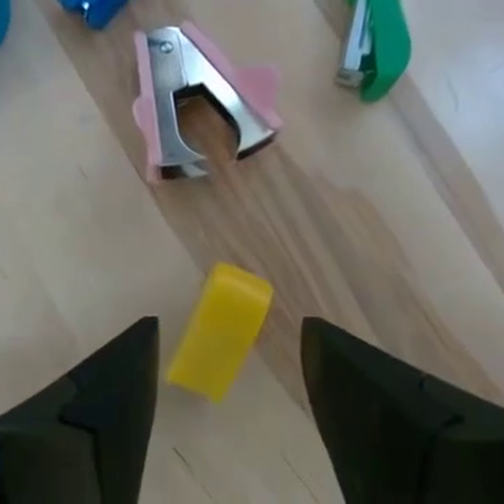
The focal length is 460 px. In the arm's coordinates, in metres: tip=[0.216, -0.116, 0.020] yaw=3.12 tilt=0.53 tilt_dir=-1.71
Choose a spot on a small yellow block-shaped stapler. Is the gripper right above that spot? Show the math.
Small yellow block-shaped stapler: pixel (219, 329)
Where the gripper would land: (225, 336)
Gap right in the image ≈ -0.002 m
Gap up in the image ≈ 0.001 m
Image right, in the arm's axes = (cos(yaw), sin(yaw)) = (cos(3.12), sin(3.12)) = (-1.000, 0.022)
Image up, in the arm's axes = (-sin(yaw), cos(yaw)) = (-0.022, -1.000)
Move = gap right * image right + gap up * image up = -0.002 * (-1.000, 0.022) + 0.001 * (-0.022, -1.000) = (0.002, -0.001) m
Target = tip + move = (0.216, -0.116) + (0.002, -0.001) = (0.218, -0.117) m
Length of the move = sqrt(0.002^2 + (-0.001)^2) = 0.002 m
Lined up (within 0.02 m)? 0.002 < 0.02, so yes
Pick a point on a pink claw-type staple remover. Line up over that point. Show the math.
Pink claw-type staple remover: pixel (167, 84)
Where the gripper would land: (225, 336)
Gap right in the image ≈ -0.017 m
Gap up in the image ≈ 0.077 m
Image right, in the arm's axes = (cos(yaw), sin(yaw)) = (cos(3.12), sin(3.12)) = (-1.000, 0.022)
Image up, in the arm's axes = (-sin(yaw), cos(yaw)) = (-0.022, -1.000)
Move = gap right * image right + gap up * image up = -0.017 * (-1.000, 0.022) + 0.077 * (-0.022, -1.000) = (0.015, -0.077) m
Target = tip + move = (0.216, -0.116) + (0.015, -0.077) = (0.231, -0.193) m
Length of the move = sqrt(0.015^2 + (-0.077)^2) = 0.078 m
Lined up already (within 0.02 m)? 0.078 >= 0.02, so no
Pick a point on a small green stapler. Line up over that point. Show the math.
Small green stapler: pixel (374, 45)
Where the gripper would land: (225, 336)
Gap right in the image ≈ 0.051 m
Gap up in the image ≈ 0.094 m
Image right, in the arm's axes = (cos(yaw), sin(yaw)) = (cos(3.12), sin(3.12)) = (-1.000, 0.022)
Image up, in the arm's axes = (-sin(yaw), cos(yaw)) = (-0.022, -1.000)
Move = gap right * image right + gap up * image up = 0.051 * (-1.000, 0.022) + 0.094 * (-0.022, -1.000) = (-0.053, -0.093) m
Target = tip + move = (0.216, -0.116) + (-0.053, -0.093) = (0.163, -0.209) m
Length of the move = sqrt((-0.053)^2 + (-0.093)^2) = 0.107 m
Lined up already (within 0.02 m)? 0.107 >= 0.02, so no
